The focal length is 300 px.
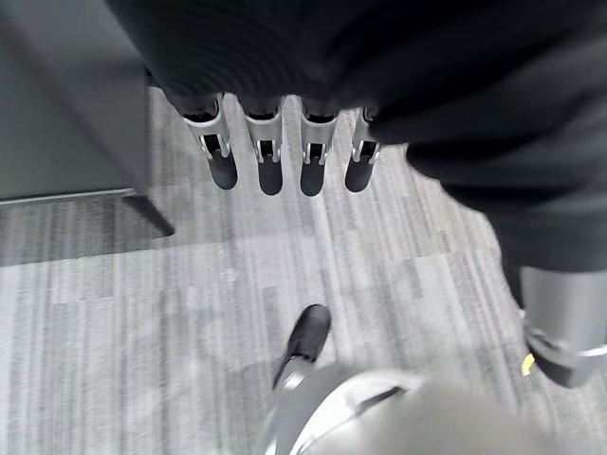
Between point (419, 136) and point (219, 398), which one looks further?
point (219, 398)

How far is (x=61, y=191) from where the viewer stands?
448 millimetres

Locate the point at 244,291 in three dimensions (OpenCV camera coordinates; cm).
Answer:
(-13.1, 9.4, 59.1)

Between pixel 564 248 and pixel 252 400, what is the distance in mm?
577

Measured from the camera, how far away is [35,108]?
0.924ft

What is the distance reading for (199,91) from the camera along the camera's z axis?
78 millimetres

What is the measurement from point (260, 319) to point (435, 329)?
36.9 centimetres

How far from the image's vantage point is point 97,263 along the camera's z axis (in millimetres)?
571

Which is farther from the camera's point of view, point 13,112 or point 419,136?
point 13,112

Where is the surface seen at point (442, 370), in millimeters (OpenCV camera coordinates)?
(273, 259, 612)

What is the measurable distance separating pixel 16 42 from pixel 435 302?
712mm

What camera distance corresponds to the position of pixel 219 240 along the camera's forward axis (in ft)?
1.999

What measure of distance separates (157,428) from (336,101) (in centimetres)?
63.4

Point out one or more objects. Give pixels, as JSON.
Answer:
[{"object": "grey striped floor", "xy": [143, 342]}, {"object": "dark grey cabinet", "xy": [66, 105]}]

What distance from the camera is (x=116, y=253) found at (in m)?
0.579

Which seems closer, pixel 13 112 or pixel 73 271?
pixel 13 112

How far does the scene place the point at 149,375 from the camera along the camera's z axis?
0.537 m

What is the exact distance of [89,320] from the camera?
546 mm
